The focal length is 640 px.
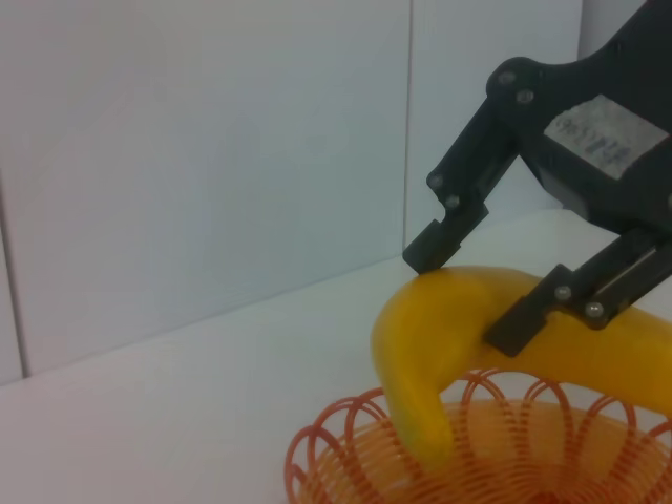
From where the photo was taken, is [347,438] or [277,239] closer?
[347,438]

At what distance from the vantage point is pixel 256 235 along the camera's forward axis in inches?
20.73

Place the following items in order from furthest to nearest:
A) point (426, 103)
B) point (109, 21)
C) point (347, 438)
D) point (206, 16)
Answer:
point (426, 103), point (206, 16), point (109, 21), point (347, 438)

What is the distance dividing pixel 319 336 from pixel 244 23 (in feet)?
0.776

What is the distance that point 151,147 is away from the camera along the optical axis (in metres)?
0.440

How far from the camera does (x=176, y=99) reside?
44.5cm

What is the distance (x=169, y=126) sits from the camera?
0.446 m

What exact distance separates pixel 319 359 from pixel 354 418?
0.468 ft

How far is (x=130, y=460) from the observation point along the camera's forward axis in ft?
1.087

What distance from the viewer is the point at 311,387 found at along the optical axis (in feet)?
1.324

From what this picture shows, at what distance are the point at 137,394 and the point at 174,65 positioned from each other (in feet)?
0.718

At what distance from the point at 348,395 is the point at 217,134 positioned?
21.5 centimetres

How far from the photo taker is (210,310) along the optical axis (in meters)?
0.512

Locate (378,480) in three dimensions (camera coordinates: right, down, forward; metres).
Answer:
(0.021, 0.097, 0.277)

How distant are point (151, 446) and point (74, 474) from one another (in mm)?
40

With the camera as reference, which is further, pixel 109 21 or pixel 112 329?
pixel 112 329

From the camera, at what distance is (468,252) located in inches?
27.24

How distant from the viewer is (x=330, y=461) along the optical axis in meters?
0.268

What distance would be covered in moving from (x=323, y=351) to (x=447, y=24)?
371 mm

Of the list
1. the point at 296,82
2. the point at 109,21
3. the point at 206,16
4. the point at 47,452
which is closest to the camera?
the point at 47,452

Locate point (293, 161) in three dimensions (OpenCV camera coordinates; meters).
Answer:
(-0.030, -0.079, 0.535)

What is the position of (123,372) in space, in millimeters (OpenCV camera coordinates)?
(-136, 77, 425)

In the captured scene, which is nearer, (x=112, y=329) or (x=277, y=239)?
(x=112, y=329)
